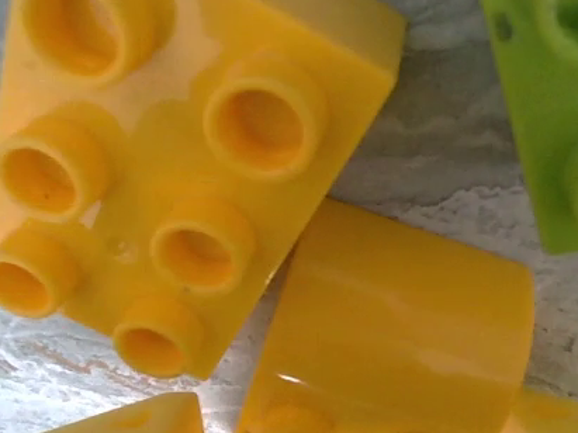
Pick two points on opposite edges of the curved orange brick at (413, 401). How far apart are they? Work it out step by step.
True size ≈ 3.2 cm
Edge pixels: (264, 352), (501, 431)
Size in pixels = √((501 − 264)² + (431 − 352)²) = 250 px
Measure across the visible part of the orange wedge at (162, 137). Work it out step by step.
True size ≈ 3.1 cm
Edge pixels: (4, 44), (305, 222)
Size in pixels = √((305 − 4)² + (222 − 44)²) = 350 px
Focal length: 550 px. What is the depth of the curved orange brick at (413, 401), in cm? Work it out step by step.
Distance = focal length × true size / size in pixels = 550 × 3.2 / 250 = 7.0 cm
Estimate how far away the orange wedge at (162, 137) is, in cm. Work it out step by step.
Distance = focal length × true size / size in pixels = 550 × 3.1 / 350 = 4.9 cm
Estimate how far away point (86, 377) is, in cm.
10.7
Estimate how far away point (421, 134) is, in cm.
6.7
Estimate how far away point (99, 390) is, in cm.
10.9
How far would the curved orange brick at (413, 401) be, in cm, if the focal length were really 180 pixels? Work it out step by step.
Distance = focal length × true size / size in pixels = 180 × 3.2 / 250 = 2.3 cm
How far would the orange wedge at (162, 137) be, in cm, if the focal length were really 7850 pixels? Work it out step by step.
Distance = focal length × true size / size in pixels = 7850 × 3.1 / 350 = 69.5 cm
